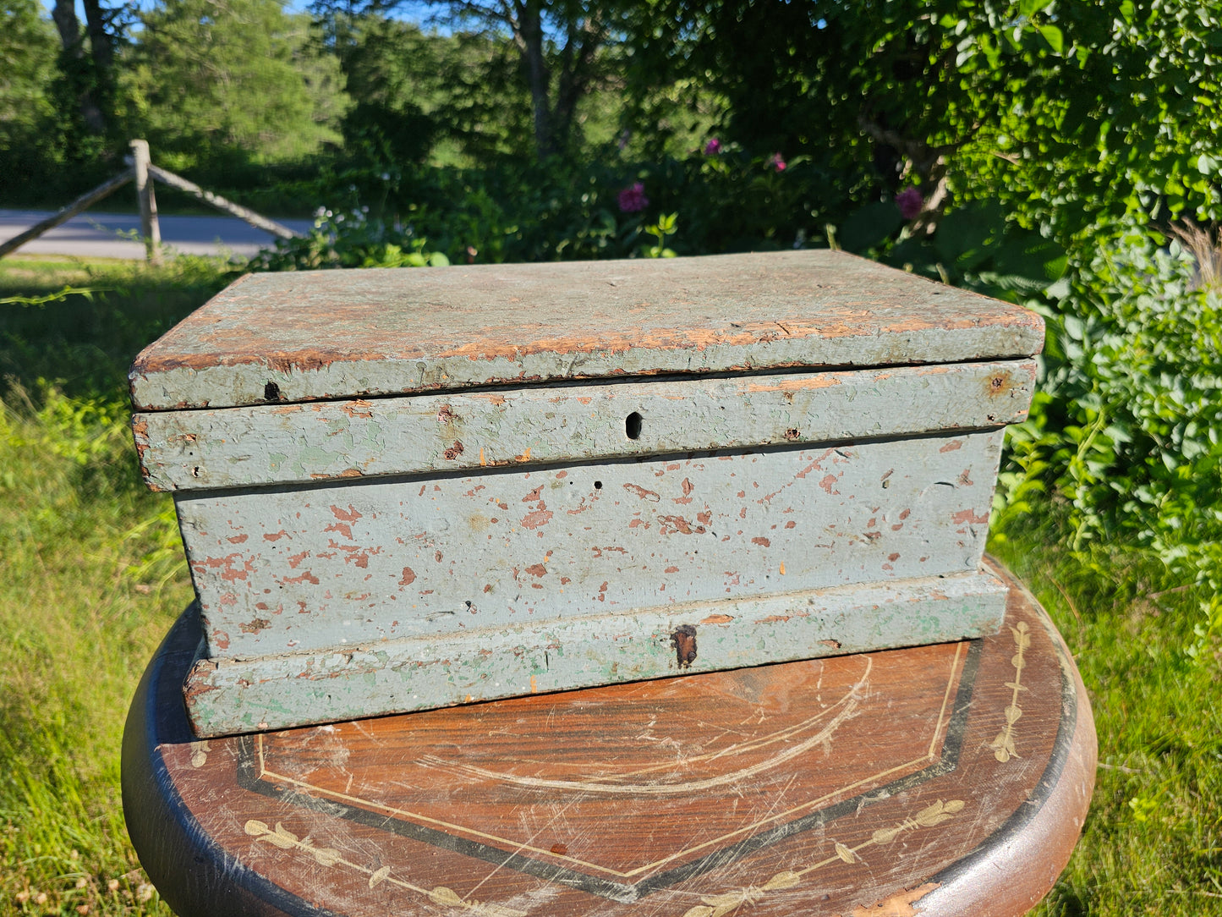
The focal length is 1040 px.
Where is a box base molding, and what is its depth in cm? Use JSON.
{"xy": [587, 650], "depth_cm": 46.6}
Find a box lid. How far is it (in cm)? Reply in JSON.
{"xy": [563, 329], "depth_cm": 44.0}
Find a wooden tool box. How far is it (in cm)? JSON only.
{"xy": [571, 477], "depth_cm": 44.5}
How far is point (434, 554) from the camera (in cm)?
44.6
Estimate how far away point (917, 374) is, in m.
0.450
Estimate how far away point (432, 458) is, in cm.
42.2
